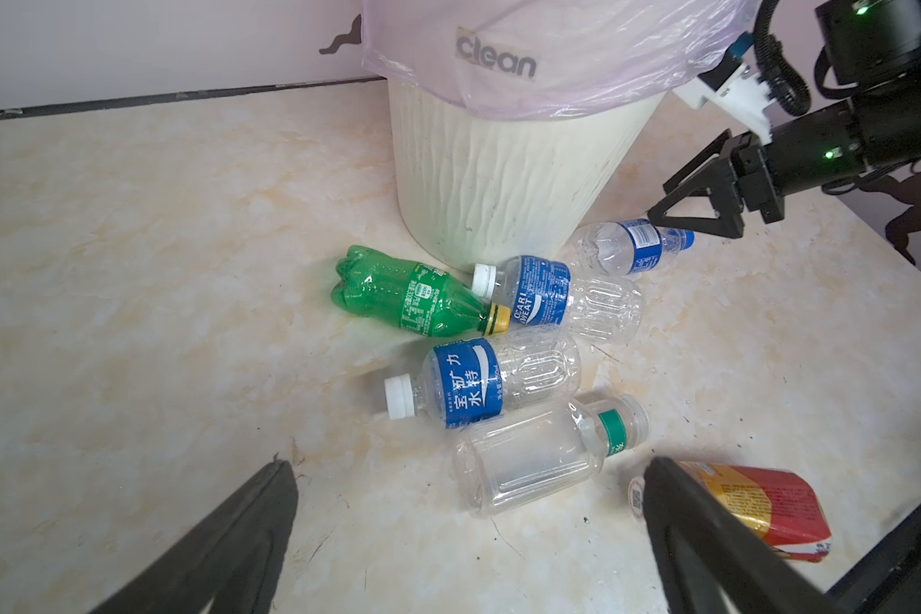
To avoid a collision with the green bottle, should the gripper sidestep left or right?
1) left
2) right
Answer: 2
Does the round cream-white ribbed plastic bin at (x=499, y=183) sit within 10 mm of the gripper's aim axis?
1) Yes
2) No
Answer: 2
which side of the image does the yellow cap at (x=499, y=311) need to move toward to line up with the gripper?
1) left
2) right
Answer: 1
